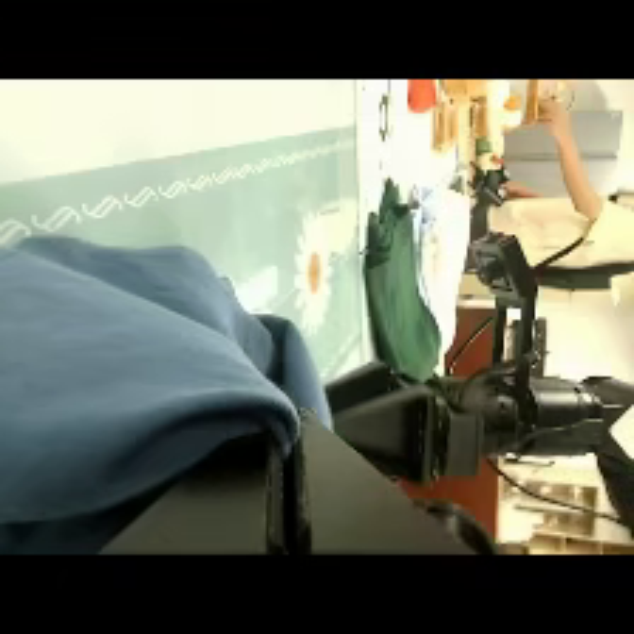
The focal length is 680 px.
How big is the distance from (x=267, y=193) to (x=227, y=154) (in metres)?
0.080

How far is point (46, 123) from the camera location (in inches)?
11.47

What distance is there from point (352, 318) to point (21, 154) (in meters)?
0.597

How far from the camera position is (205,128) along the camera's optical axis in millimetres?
430

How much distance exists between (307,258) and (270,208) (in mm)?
111

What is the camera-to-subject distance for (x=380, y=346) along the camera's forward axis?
1000mm

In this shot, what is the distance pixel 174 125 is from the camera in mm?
394

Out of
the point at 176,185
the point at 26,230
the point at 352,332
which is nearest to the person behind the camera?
the point at 26,230

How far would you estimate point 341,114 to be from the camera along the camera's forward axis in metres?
0.729

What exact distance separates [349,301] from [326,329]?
0.324 ft

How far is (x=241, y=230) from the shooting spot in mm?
497

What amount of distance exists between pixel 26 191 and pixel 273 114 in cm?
29.8

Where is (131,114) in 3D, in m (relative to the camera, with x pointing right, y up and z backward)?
(-0.085, 0.110, -0.351)

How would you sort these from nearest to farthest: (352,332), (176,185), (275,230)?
(176,185)
(275,230)
(352,332)

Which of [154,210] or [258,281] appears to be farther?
[258,281]

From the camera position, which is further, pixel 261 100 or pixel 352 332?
pixel 352 332

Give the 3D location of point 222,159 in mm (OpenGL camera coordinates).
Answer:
(-49, 113, -459)

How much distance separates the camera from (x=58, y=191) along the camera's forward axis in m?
0.301

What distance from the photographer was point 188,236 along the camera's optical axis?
16.43 inches

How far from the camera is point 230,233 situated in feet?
1.571

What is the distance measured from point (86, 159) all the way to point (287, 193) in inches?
11.24

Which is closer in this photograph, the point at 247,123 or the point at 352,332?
the point at 247,123

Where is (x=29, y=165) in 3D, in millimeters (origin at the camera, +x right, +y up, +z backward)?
(-111, 68, -283)
